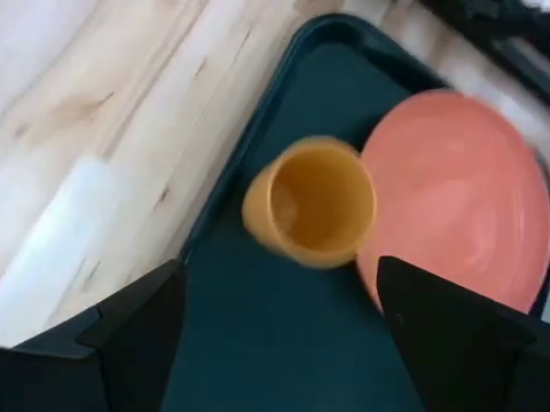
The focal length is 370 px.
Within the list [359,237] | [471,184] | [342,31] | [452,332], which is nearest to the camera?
[452,332]

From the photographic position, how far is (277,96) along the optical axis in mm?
337

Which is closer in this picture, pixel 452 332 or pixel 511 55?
pixel 452 332

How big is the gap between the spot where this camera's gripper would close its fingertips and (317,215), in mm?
206

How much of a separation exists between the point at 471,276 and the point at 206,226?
273 mm

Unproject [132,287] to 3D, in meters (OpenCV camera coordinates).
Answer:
(-0.033, 0.019, 0.082)

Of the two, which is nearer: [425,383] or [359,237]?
[425,383]

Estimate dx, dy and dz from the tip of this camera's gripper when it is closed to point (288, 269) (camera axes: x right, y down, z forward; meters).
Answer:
(0.009, 0.037, 0.224)

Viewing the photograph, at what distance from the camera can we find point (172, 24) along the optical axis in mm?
315

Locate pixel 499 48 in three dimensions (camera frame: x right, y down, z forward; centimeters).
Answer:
(24.5, -17.3, 42.4)

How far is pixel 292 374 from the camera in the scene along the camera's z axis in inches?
12.92

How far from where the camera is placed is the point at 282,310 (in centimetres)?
32.9

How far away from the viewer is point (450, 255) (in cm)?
38.3

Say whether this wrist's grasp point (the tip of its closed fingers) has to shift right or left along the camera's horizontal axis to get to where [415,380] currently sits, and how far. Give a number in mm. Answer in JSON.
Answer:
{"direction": "right", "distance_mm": 32}

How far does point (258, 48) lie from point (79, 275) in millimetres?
249

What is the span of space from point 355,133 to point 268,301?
0.597 feet

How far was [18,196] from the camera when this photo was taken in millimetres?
264

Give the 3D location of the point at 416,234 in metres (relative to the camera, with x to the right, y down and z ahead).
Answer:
(0.137, 0.028, 0.373)

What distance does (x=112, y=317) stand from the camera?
0.067 meters

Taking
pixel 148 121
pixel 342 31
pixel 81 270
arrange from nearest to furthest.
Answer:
1. pixel 81 270
2. pixel 148 121
3. pixel 342 31

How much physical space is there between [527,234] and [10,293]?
0.486m

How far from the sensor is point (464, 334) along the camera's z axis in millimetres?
72

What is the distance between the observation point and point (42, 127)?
0.899 ft

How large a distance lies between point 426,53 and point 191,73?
25.5 centimetres

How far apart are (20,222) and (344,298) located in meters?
0.280

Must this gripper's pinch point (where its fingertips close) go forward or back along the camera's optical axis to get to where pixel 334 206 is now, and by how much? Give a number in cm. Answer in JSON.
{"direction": "forward", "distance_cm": 18.4}

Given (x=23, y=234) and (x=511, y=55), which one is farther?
(x=511, y=55)
